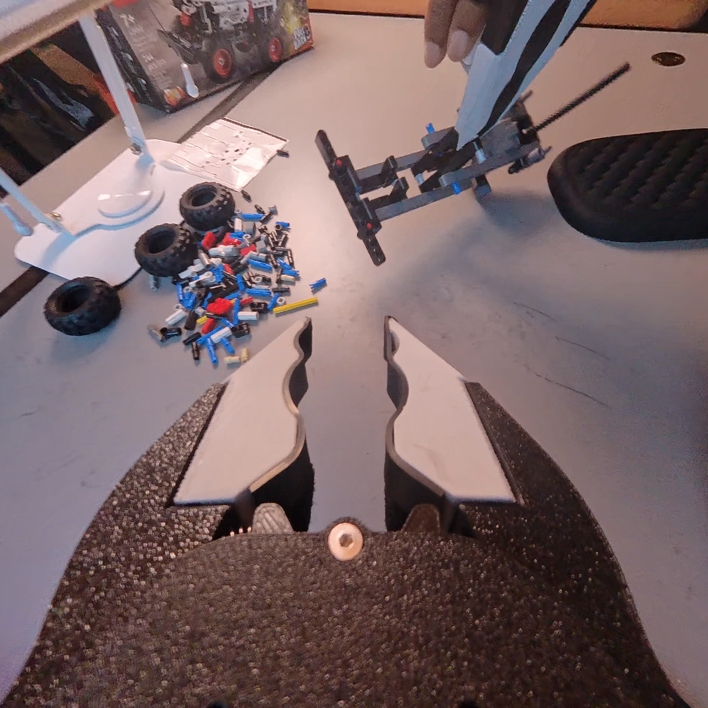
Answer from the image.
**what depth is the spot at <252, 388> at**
Approximately 3.6 inches.

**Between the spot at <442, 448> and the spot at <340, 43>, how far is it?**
Approximately 26.6 inches.

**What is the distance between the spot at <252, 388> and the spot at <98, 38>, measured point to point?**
Approximately 15.6 inches.

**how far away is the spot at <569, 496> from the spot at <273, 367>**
Approximately 3.4 inches.

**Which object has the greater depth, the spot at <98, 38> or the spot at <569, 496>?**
The spot at <98, 38>.

